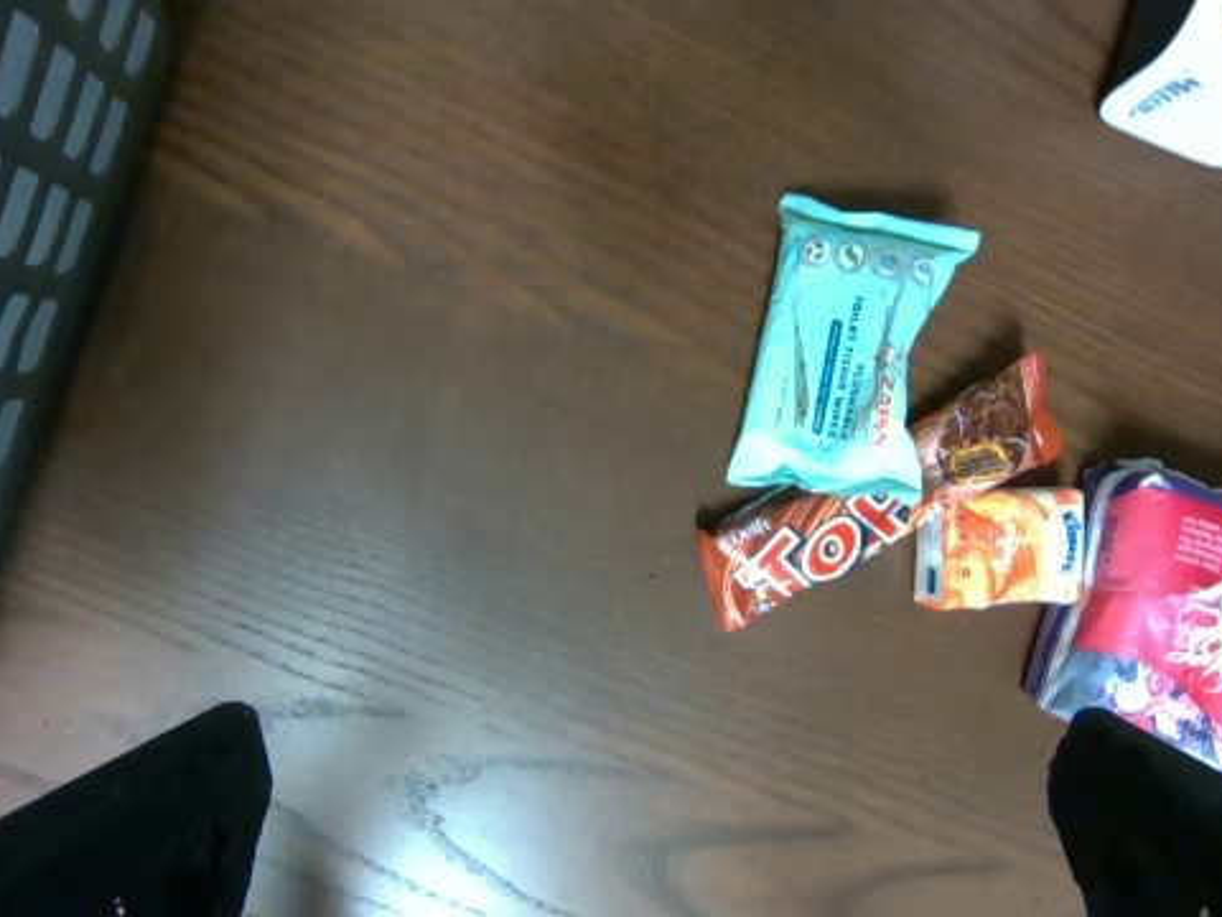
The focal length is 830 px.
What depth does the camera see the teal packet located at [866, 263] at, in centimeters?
34.6 cm
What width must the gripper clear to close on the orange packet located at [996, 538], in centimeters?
5.1 cm
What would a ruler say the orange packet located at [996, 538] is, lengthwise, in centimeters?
7.4 cm
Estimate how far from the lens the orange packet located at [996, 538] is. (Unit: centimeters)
37.2 cm
